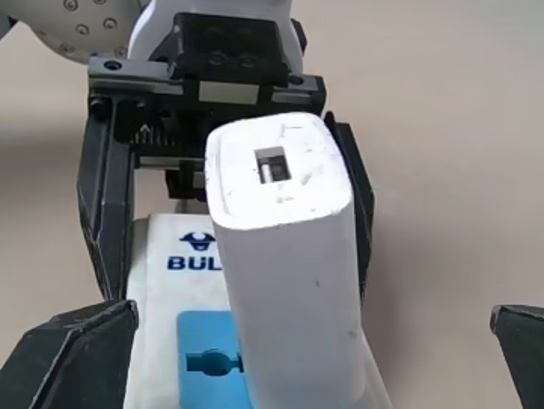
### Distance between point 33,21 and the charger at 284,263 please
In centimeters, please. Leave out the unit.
20.7

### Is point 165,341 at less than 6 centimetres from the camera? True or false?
False

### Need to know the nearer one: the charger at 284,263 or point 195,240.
charger at 284,263

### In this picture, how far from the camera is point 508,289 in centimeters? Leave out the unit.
23.3

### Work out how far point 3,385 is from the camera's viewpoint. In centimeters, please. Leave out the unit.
6.5

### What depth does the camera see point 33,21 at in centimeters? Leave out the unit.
25.8

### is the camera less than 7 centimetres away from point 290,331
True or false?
False

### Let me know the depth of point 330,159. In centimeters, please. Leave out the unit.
10.9

